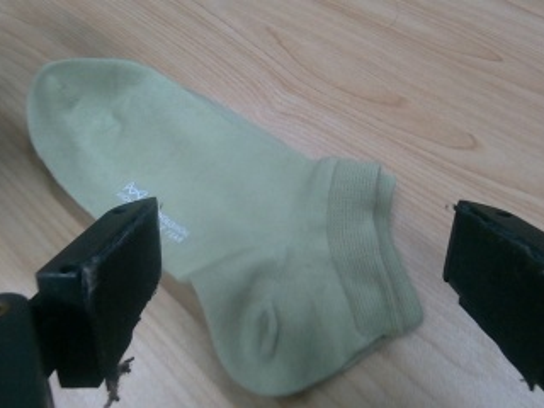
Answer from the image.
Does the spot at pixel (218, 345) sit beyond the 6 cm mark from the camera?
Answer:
Yes
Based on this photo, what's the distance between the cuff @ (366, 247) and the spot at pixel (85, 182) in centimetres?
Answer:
Approximately 13.3 cm
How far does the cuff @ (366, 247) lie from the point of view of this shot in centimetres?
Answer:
Approximately 14.3 cm
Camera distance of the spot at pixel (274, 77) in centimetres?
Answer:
Approximately 21.1 cm
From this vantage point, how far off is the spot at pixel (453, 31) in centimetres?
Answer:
Approximately 22.4 cm
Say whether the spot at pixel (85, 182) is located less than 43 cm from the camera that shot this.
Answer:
Yes
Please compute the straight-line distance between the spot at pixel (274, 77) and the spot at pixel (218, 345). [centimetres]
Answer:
Approximately 14.9 cm
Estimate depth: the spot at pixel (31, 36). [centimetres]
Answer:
Approximately 23.9 cm
